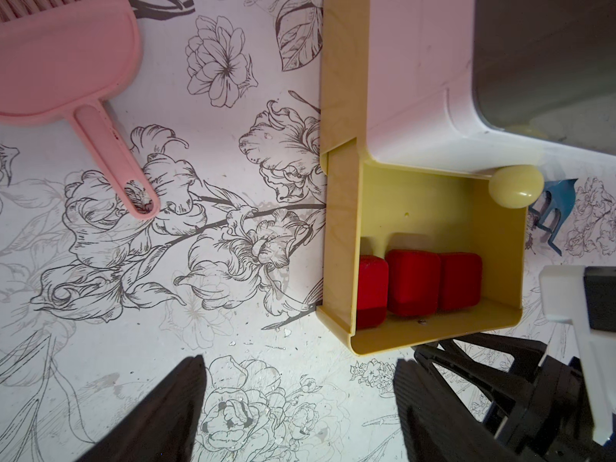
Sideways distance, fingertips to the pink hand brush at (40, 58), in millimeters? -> Roughly 165 millimeters left for the pink hand brush at (40, 58).
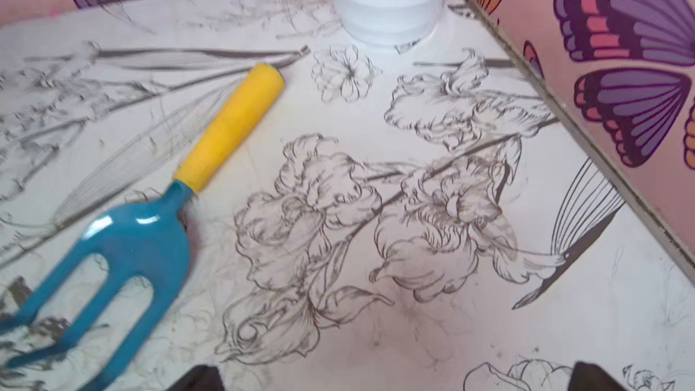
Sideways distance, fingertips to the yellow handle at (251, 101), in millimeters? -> Roughly 102 millimeters left for the yellow handle at (251, 101).
